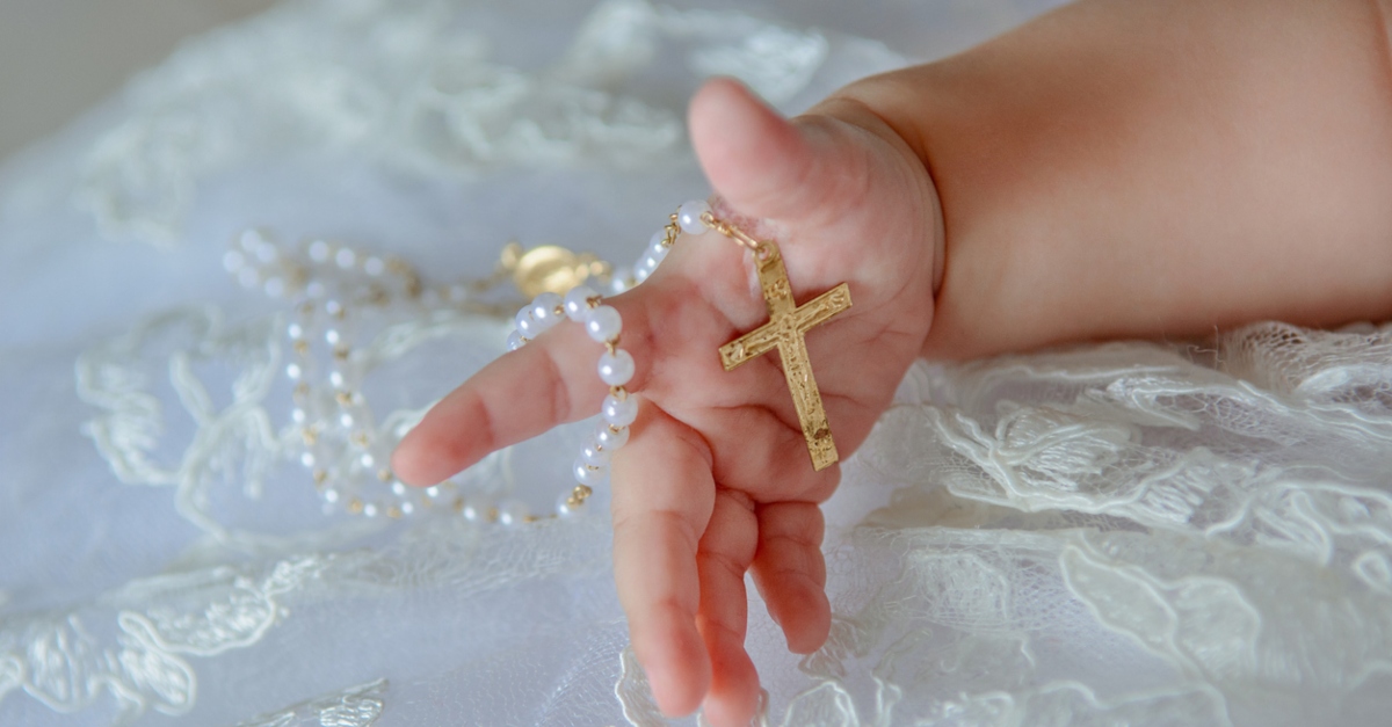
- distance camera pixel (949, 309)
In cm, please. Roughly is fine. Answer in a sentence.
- I'd estimate 22 cm.
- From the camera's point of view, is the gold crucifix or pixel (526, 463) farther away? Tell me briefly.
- pixel (526, 463)
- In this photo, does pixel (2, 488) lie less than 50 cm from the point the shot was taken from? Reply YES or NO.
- YES
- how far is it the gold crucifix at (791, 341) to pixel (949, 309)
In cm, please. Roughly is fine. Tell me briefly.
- 4 cm
